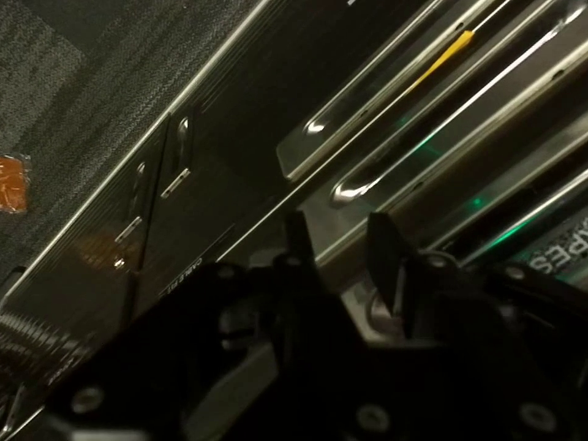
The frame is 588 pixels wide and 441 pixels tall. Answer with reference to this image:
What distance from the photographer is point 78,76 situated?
0.971 meters

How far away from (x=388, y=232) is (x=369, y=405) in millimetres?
90

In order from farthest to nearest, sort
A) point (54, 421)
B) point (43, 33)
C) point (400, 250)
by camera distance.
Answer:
1. point (43, 33)
2. point (400, 250)
3. point (54, 421)

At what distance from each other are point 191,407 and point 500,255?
0.419 feet

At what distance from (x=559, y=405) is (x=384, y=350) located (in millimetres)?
31

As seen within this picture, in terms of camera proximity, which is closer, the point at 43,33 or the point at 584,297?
the point at 584,297

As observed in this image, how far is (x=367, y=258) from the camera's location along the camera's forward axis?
0.177 meters

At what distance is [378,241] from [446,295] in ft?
0.183

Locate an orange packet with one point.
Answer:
[2, 182]

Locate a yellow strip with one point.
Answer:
[444,59]

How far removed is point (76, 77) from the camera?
0.971m

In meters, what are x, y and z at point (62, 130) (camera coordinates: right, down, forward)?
(-0.546, -0.212, 1.022)

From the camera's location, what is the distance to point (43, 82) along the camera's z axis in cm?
96.7

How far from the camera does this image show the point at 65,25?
917 millimetres

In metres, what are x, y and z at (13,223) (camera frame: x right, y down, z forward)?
(-0.728, 0.007, 1.114)

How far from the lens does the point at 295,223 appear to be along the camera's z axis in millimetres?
158

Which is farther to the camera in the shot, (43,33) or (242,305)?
(43,33)

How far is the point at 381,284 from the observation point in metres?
0.159

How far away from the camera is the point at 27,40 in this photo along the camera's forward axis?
92.1cm
